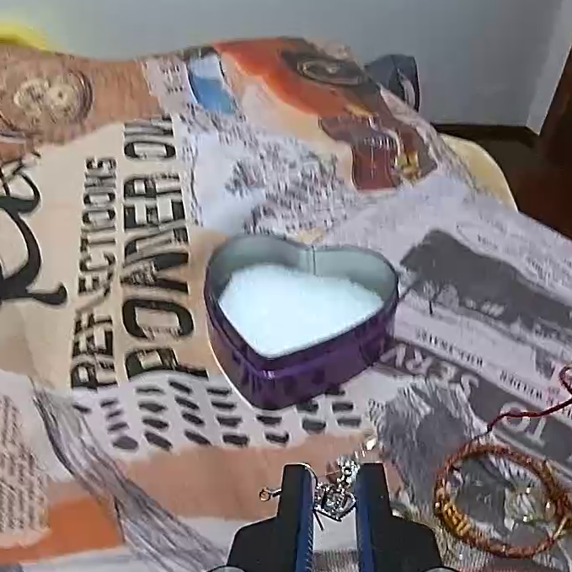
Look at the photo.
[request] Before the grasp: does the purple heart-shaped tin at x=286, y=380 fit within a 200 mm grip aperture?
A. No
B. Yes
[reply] B.
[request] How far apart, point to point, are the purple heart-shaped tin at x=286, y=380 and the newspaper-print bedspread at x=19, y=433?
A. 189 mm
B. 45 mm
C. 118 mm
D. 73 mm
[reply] C.
